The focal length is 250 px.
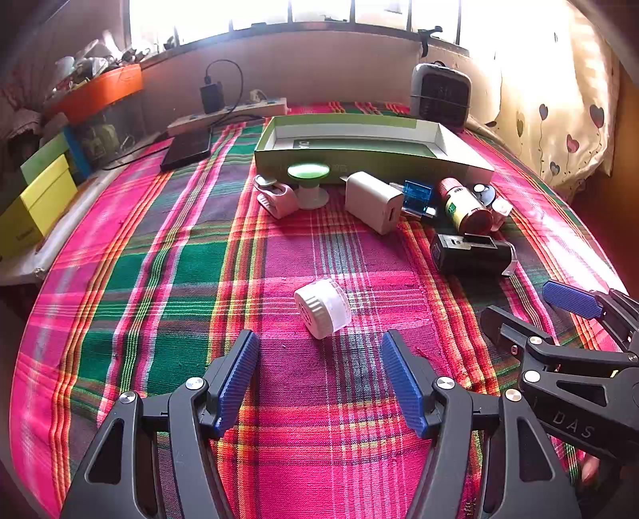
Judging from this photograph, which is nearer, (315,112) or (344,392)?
(344,392)

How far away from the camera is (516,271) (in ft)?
0.50

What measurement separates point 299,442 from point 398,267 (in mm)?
120

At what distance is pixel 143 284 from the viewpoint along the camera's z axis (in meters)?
0.15

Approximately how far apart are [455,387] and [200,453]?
8.1 centimetres

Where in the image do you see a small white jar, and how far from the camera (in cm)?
(323,307), 10.9 cm

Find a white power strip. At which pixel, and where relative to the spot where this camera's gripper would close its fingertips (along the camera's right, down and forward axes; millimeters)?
(239, 109), offset (-156, -354, 259)

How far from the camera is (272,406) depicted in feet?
0.34

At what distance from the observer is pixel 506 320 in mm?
103

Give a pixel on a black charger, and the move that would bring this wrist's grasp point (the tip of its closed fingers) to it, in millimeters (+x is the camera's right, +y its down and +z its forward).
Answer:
(212, 96), offset (-214, -386, 237)

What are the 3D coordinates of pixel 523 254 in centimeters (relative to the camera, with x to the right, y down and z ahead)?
(18.4, -1.5, 16.4)

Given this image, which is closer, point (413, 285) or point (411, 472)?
point (411, 472)

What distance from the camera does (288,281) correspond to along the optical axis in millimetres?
150

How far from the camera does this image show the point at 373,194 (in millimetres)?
158

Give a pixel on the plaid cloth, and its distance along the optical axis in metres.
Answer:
[167,279], 0.151 metres

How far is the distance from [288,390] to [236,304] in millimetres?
60

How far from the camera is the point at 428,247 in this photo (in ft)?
0.55

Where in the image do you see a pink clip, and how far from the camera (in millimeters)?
[274, 196], 174 millimeters

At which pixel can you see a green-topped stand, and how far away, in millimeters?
[308, 179], 174 millimeters

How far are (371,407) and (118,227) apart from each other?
0.922ft

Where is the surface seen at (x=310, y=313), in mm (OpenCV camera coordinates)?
(-4, 19, 110)

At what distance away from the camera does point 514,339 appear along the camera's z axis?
91mm

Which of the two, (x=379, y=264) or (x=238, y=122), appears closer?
(x=379, y=264)
